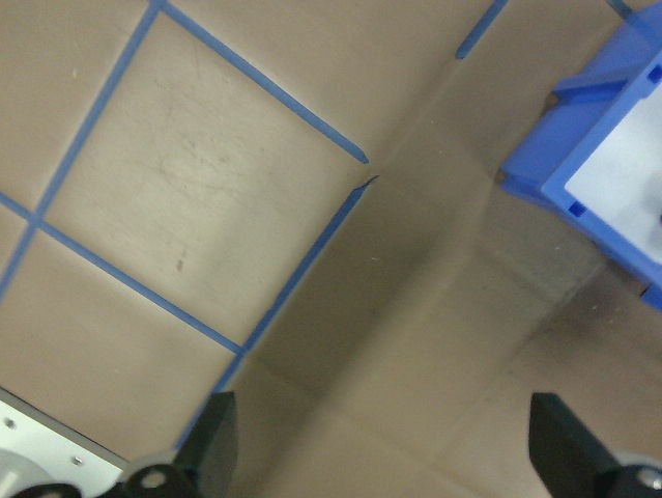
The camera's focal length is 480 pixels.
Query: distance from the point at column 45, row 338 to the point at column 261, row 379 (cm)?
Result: 23.0 centimeters or so.
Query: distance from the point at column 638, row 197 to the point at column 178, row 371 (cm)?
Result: 49.0 centimeters or so.
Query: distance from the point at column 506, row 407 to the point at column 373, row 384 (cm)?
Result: 14.5 centimeters or so.
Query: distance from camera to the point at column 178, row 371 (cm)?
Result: About 50.9 centimeters.
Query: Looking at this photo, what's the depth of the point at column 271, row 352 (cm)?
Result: Roughly 50.2 centimeters from the viewpoint.
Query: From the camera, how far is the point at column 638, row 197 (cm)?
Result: Roughly 45.1 centimeters from the viewpoint.
